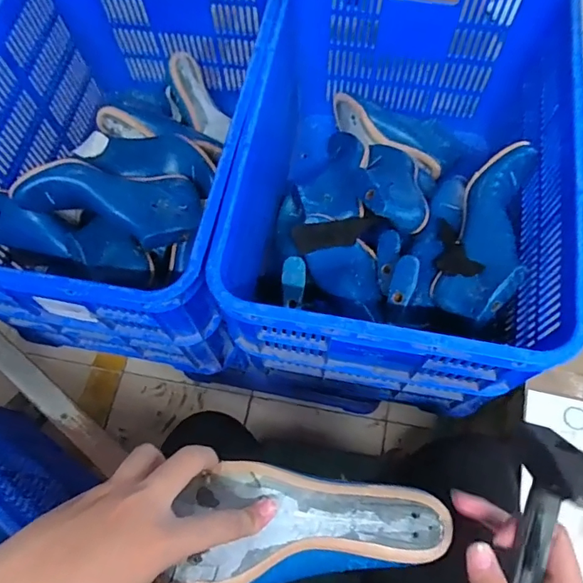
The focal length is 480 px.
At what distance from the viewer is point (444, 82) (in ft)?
3.134

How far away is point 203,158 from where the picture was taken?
82.5 centimetres

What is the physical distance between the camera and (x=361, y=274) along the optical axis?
754 millimetres

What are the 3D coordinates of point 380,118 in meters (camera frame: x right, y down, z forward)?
(0.169, -0.325, 0.963)

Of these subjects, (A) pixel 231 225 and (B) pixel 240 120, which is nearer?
(A) pixel 231 225

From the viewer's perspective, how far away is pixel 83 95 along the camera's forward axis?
38.48 inches

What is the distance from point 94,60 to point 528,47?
79.2 centimetres

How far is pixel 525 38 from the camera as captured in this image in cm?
84.7

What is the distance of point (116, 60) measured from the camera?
1.007 m

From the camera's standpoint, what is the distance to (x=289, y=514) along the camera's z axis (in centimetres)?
32.9

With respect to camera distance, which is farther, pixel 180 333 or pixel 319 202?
pixel 319 202

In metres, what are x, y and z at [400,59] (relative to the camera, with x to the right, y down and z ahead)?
(0.201, -0.420, 0.937)

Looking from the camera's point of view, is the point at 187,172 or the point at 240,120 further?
the point at 187,172

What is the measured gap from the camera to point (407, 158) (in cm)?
89.0

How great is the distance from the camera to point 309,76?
968mm

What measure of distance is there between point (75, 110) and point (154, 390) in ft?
2.674

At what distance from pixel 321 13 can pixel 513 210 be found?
0.466 metres

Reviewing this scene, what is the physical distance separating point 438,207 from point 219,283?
16.86 inches

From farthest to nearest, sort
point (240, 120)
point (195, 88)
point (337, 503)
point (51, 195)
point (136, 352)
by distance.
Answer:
1. point (195, 88)
2. point (136, 352)
3. point (51, 195)
4. point (240, 120)
5. point (337, 503)

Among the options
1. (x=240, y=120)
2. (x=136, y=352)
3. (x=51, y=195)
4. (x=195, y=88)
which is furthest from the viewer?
(x=195, y=88)

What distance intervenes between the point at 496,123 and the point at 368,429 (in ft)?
2.786

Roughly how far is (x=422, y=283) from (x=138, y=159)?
19.84 inches

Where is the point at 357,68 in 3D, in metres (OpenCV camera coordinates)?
(0.123, -0.416, 0.961)
